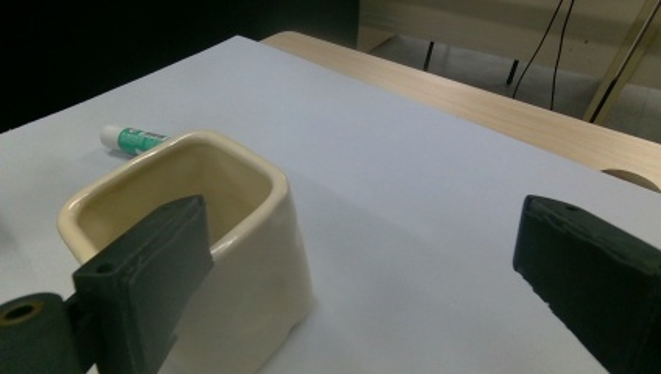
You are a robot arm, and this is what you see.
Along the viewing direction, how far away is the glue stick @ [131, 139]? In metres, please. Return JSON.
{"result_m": 0.325}

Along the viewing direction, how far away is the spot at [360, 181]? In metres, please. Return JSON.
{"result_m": 0.294}

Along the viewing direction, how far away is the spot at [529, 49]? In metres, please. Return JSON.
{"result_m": 1.245}

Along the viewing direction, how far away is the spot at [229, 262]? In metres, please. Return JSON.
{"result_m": 0.126}

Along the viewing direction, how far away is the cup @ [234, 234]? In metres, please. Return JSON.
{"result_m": 0.126}

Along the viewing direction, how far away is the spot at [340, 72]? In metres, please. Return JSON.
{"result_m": 0.483}

